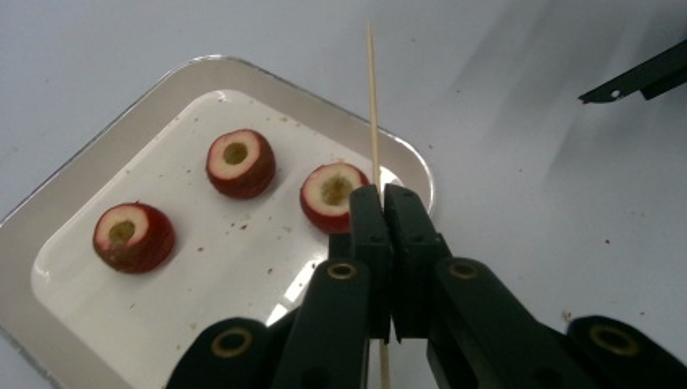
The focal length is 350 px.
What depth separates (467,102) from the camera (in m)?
0.190

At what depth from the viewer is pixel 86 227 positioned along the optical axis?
0.161m

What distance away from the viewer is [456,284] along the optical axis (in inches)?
2.54

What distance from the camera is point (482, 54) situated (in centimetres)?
20.6

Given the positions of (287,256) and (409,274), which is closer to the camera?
(409,274)

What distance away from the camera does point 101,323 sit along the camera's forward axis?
0.466ft

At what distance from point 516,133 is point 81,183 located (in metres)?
0.214

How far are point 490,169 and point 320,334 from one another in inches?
5.67

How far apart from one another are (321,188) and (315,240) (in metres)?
0.025

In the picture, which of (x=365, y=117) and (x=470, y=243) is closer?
(x=470, y=243)

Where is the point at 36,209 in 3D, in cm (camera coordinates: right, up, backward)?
(-13.4, -0.7, -15.2)

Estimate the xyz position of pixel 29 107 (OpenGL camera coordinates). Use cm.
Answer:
(-17.7, 4.9, -19.7)

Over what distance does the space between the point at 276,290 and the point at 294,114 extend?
9.0 cm

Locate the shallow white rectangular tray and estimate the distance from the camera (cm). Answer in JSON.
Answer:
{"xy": [88, 174], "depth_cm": 16.4}

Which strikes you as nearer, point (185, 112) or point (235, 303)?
point (235, 303)

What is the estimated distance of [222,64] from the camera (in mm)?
185

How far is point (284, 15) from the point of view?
22.7 centimetres

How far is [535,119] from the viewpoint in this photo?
0.603 feet
